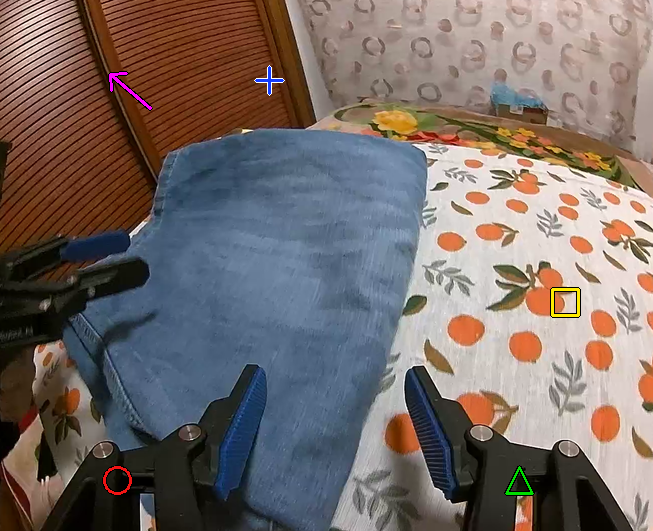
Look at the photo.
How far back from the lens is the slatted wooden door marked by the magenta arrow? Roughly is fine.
24 inches
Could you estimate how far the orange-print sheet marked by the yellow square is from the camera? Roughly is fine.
5 inches
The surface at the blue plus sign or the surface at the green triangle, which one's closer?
The surface at the green triangle
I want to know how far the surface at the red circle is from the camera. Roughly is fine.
2 inches
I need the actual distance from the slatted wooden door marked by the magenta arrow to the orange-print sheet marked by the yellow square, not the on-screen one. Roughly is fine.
41 inches
